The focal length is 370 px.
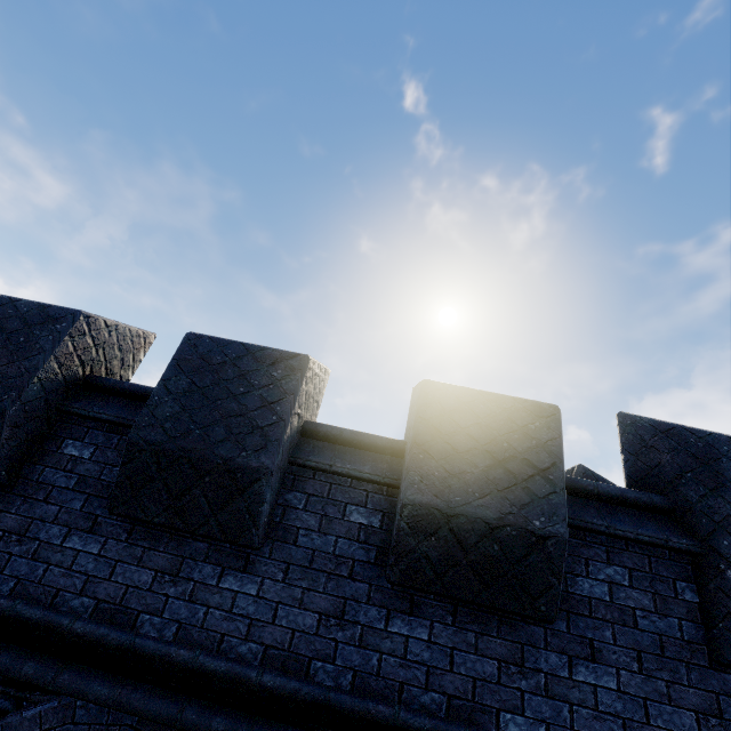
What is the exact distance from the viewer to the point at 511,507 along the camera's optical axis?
9.96 ft

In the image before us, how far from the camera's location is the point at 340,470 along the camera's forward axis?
3.57 metres

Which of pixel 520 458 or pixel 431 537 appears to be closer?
pixel 431 537

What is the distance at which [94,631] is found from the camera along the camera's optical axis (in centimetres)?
294

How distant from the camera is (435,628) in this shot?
3.04 metres

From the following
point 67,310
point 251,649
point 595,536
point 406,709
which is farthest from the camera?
point 67,310

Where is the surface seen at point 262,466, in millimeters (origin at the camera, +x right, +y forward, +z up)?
(-893, 3156, -873)

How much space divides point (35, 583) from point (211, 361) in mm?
2370

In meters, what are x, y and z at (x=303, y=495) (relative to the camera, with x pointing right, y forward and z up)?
(-0.60, 3.54, -1.25)

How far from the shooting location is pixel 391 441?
3836 mm

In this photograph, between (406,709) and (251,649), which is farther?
(251,649)

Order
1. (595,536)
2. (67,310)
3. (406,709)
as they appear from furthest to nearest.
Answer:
(67,310)
(595,536)
(406,709)

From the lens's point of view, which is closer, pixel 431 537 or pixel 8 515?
pixel 431 537

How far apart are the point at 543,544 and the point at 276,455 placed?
2.32m

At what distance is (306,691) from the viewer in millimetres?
2783

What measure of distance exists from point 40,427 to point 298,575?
303 cm

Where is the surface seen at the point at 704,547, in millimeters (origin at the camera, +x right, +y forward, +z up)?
(3046, 3287, -1638)

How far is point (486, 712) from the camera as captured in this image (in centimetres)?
279

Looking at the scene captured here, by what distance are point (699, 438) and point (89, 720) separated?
6111mm

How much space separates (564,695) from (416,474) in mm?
1993

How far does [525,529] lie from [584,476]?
367cm

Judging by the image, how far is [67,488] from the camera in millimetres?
3533

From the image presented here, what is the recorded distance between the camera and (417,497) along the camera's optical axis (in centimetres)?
306
